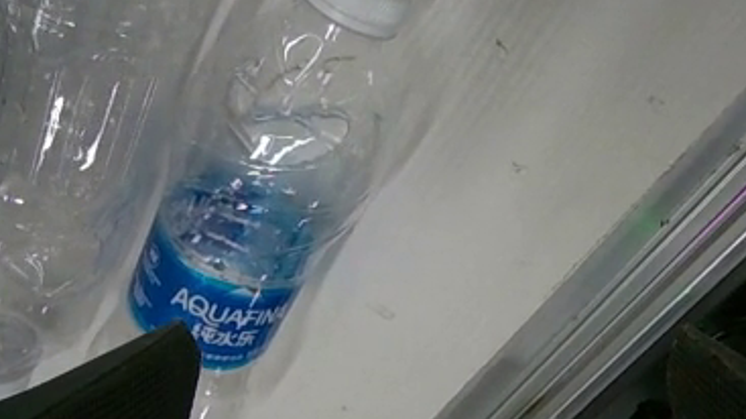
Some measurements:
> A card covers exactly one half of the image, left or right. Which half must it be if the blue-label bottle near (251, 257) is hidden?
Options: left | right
left
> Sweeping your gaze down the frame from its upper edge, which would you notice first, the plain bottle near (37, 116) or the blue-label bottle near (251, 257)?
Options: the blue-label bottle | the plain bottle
the plain bottle
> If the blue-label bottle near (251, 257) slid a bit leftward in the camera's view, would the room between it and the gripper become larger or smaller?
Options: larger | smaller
larger
